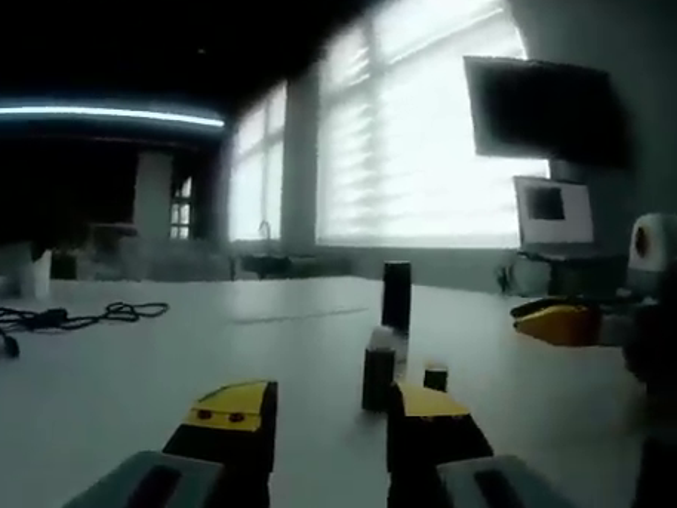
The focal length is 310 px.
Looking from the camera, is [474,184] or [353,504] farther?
[474,184]

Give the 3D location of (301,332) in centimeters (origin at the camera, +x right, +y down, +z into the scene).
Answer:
(-6.5, 14.0, 54.5)

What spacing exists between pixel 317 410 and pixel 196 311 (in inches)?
19.88

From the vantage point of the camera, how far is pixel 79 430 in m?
0.167

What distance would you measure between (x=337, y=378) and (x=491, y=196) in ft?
4.298

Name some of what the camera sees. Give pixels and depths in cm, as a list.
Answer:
- cap (437, 378): 27.6 cm
- tall bottle (396, 296): 36.1 cm

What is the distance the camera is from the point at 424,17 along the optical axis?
1.543 meters

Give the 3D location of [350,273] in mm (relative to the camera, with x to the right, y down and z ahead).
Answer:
(85, 136, 2234)

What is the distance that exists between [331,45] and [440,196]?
70.36 inches

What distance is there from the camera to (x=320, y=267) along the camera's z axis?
2.309m

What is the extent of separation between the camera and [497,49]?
1211 millimetres

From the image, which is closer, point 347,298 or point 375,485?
point 375,485

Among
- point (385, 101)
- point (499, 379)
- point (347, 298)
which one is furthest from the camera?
point (385, 101)

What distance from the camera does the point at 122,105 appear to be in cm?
277.2

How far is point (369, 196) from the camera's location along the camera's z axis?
2.053 metres

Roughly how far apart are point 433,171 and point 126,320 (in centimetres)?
157.2

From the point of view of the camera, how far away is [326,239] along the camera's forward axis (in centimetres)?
242.9

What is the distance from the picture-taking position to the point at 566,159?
0.839 m
